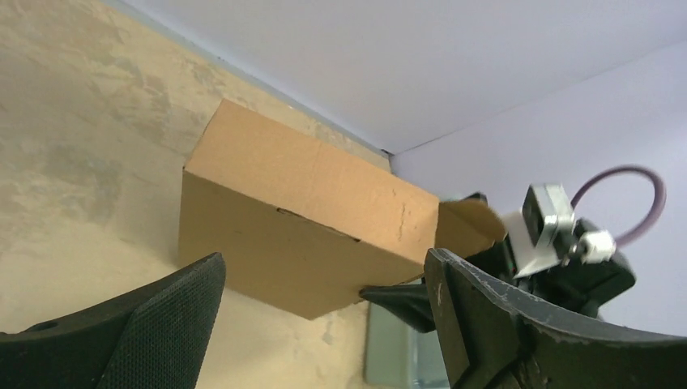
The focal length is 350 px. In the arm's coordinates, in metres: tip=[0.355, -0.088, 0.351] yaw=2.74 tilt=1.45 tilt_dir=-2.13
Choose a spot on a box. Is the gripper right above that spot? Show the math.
Box: at (322, 228)
Going straight down, the gripper lands at: (59, 333)
Error right in the image ~ 0.048 m
Error up in the image ~ 0.044 m
Image right, in the arm's axes = (cos(yaw), sin(yaw)) = (cos(2.74), sin(2.74)) = (-0.920, 0.391)
Image up, in the arm's axes = (-sin(yaw), cos(yaw)) = (-0.391, -0.920)
Move = error right * image right + error up * image up = 0.048 * (-0.920, 0.391) + 0.044 * (-0.391, -0.920) = (-0.061, -0.022) m
New position = tip + move = (0.355, -0.088) + (-0.061, -0.022) = (0.294, -0.110) m
Distance to move = sqrt((-0.061)**2 + (-0.022)**2) = 0.065 m
Lined up (within 0.02 m)? 0.065 >= 0.02, so no
